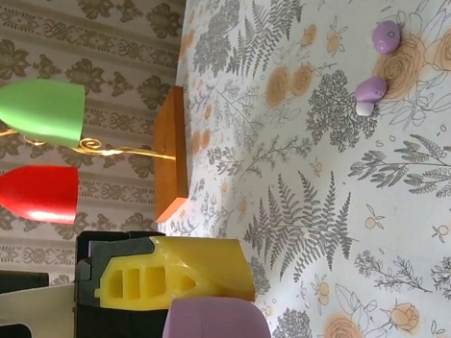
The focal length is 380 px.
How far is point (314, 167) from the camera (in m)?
0.317
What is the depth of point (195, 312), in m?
0.092
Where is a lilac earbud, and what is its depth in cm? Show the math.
Location: (386, 36)
Opposite edges: (386, 21), (386, 53)
Apparent size = 53 - 21 = 32 px
Physical size ~ 2.1 cm
Depth = focal length * physical size / apparent size = 380 * 2.1 / 32 = 24.9 cm
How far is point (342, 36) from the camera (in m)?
0.298
